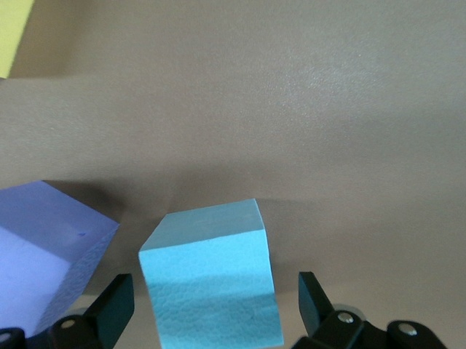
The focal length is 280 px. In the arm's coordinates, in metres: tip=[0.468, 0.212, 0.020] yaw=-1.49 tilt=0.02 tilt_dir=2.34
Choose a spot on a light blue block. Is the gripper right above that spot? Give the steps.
Light blue block: at (211, 284)
Going straight down, the gripper lands at: (216, 278)
Error right in the image ≈ 0.000 m
Error up in the image ≈ 0.014 m (measured in the arm's xy plane; from this camera angle, the point appears below the landing spot)
Image right, in the arm's axes = (cos(yaw), sin(yaw)) = (cos(-1.49), sin(-1.49)) = (0.081, -0.997)
Image up, in the arm's axes = (-sin(yaw), cos(yaw)) = (0.997, 0.081)
Move = error right × image right + error up × image up = 0.000 × (0.081, -0.997) + 0.014 × (0.997, 0.081) = (0.014, 0.001) m
Target = tip + move = (0.468, 0.212) + (0.014, 0.001) = (0.482, 0.213) m
Length of the move = √(0.014² + 0.001²) = 0.014 m
Lined up (within 0.02 m)? 0.014 < 0.02, so yes
